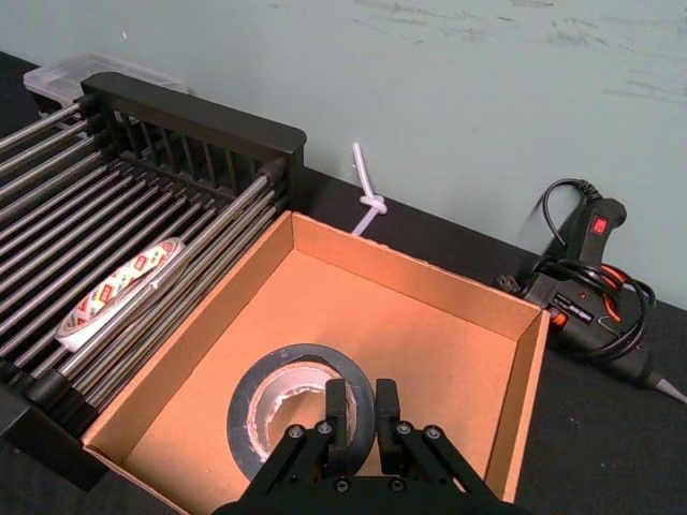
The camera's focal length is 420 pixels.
Question: Please compute the straight-line distance between the surface at x=272, y=241 and the surface at x=578, y=17. In inches, please. Roughly is fine.
Answer: 10

Question: How far do you reckon the surface at x=612, y=436 is from the surface at x=555, y=354, in inches? Roughly is fine.
Answer: 2

Question: Q: distance between the surface at x=586, y=253 and the surface at x=418, y=210, in inches? Roughly is fine.
Answer: 6

Question: From the camera's point of view, is the surface at x=272, y=241 more than 7 in away?
Answer: Yes

Question: the camera and the surface at x=612, y=436 more than 5 in apart?
Answer: Yes

